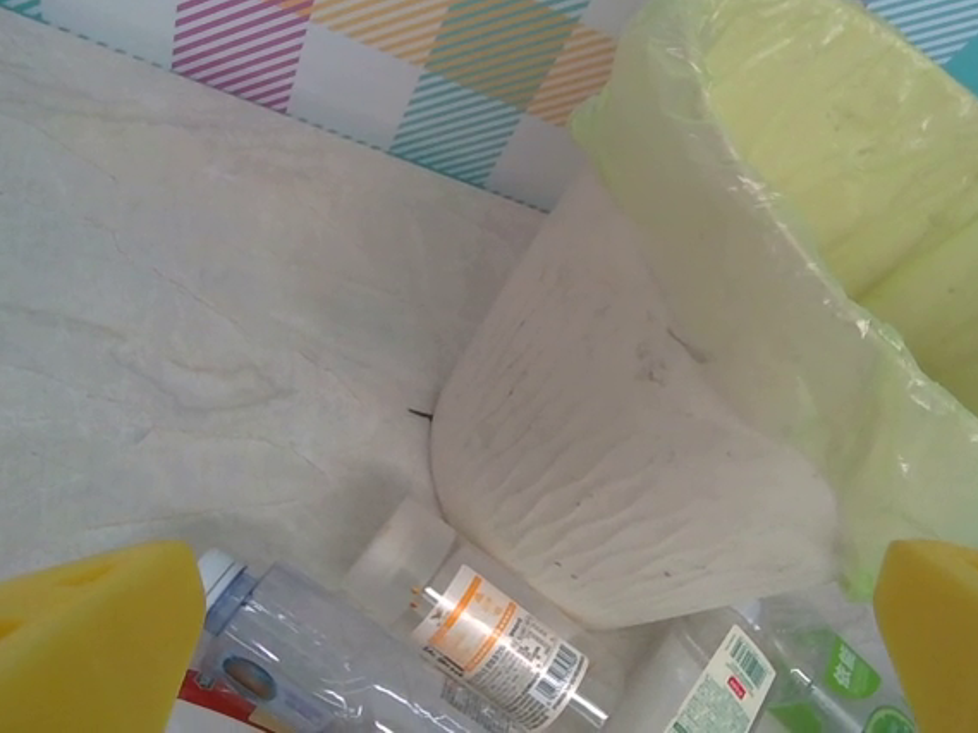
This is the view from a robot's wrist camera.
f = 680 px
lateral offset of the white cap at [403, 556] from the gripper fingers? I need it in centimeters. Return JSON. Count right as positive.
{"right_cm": -6.7}

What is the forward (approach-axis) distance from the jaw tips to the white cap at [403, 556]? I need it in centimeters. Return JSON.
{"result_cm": 18.8}

